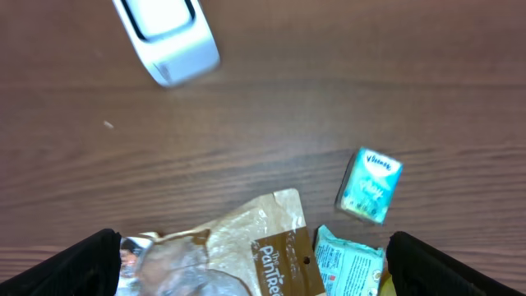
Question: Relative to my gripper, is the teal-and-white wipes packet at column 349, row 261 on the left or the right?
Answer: right

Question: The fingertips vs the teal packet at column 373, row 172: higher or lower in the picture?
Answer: lower

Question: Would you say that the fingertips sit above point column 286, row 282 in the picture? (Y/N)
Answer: Y

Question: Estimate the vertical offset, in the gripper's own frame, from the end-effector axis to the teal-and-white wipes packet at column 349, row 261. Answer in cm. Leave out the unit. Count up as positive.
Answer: -15.5

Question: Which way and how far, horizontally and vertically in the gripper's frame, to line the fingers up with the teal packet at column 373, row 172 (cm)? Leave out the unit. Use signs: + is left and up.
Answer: -12.6, -7.9

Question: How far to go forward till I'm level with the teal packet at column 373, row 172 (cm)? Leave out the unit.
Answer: 19.0

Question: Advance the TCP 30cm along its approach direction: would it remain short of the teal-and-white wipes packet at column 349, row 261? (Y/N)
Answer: N

